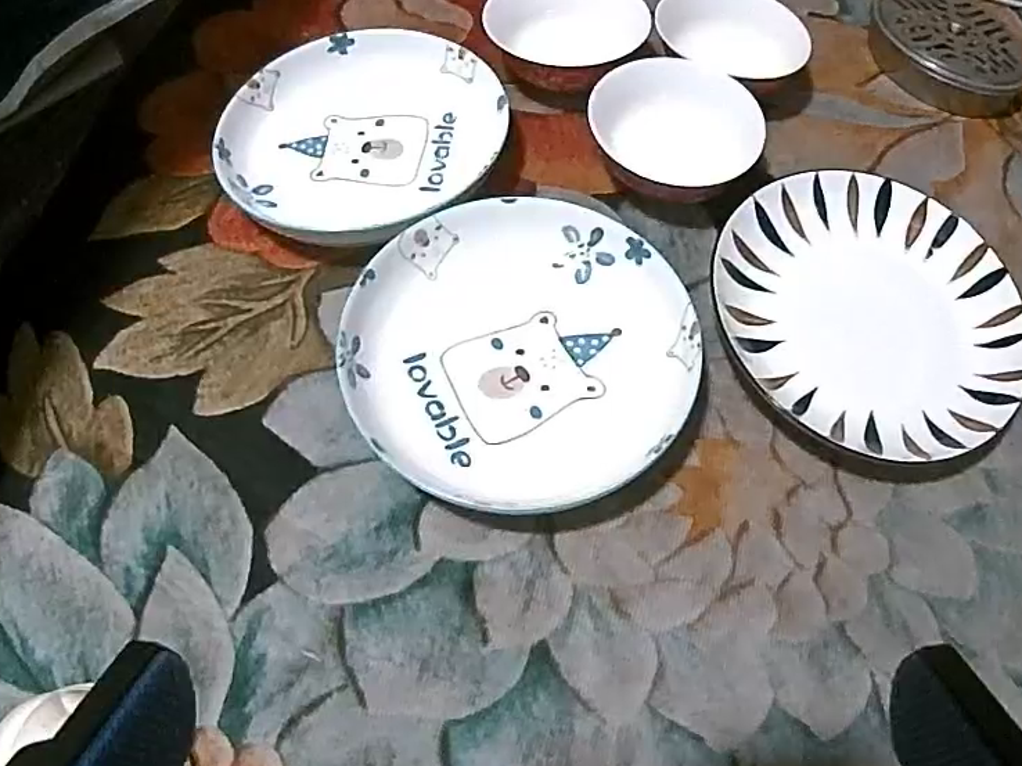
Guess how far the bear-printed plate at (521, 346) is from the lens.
46 centimeters
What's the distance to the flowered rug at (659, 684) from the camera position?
38 centimeters
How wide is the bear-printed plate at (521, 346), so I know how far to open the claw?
19 centimeters
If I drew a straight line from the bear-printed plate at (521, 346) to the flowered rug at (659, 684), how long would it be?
19 centimeters
